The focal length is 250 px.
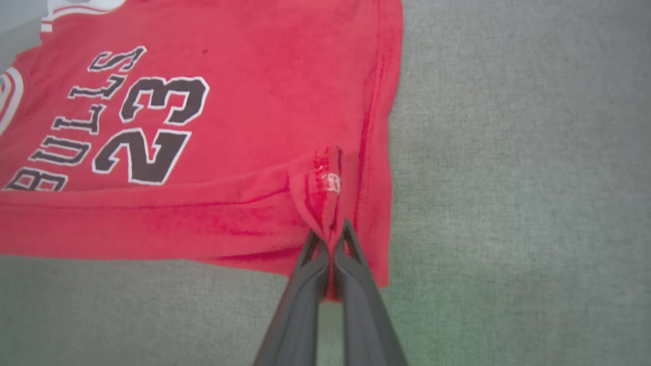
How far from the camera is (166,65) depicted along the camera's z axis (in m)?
0.20

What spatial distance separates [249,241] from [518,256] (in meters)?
0.15

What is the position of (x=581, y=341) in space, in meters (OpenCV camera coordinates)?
(0.122, 0.076, 0.111)

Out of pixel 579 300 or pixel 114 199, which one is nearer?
pixel 579 300

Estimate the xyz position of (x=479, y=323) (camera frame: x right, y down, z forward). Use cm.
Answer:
(7.8, 7.1, 12.4)

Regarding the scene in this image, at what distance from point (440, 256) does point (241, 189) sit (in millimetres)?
121

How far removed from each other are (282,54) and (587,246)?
0.21 metres

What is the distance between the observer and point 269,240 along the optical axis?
0.15 metres

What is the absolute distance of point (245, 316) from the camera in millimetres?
160

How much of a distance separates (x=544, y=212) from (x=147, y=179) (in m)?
0.24

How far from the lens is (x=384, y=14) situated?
17.4 centimetres

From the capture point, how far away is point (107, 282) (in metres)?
0.19

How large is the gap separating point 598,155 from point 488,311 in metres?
0.11

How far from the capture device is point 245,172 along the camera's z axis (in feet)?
0.52

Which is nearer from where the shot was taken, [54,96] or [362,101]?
[362,101]

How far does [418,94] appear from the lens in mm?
166

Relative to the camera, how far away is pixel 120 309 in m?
0.18

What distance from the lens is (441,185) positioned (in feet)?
0.48

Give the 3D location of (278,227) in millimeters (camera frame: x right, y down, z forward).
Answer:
(-26, 26, 145)

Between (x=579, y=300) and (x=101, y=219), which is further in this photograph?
(x=101, y=219)

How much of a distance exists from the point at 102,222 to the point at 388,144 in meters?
0.21
